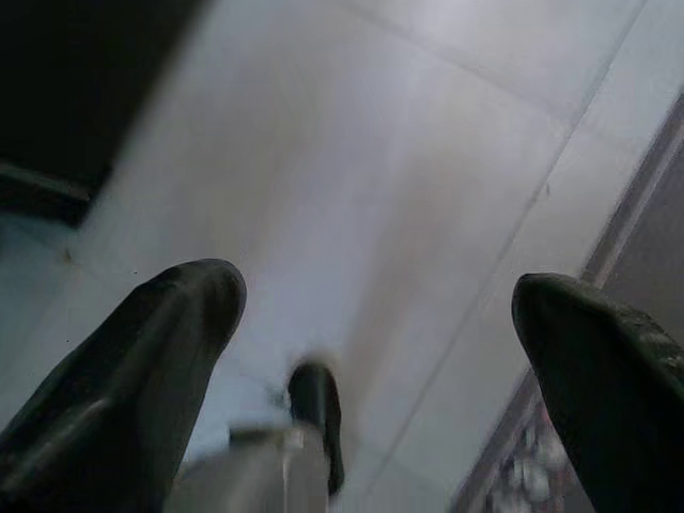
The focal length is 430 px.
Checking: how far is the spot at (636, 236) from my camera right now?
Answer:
59cm.
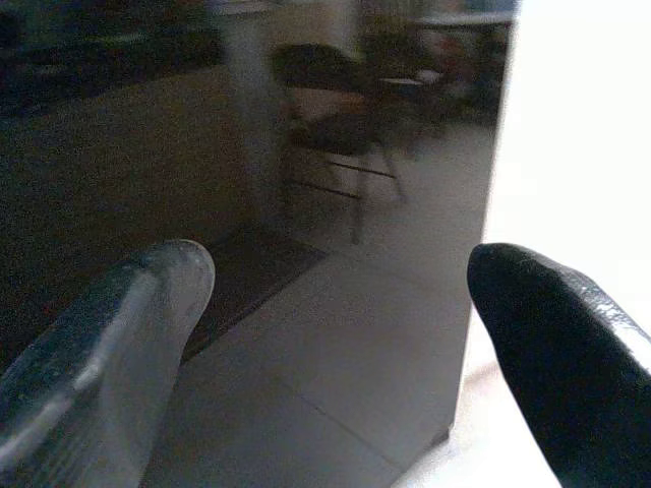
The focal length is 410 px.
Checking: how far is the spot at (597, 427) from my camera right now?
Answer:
6cm.
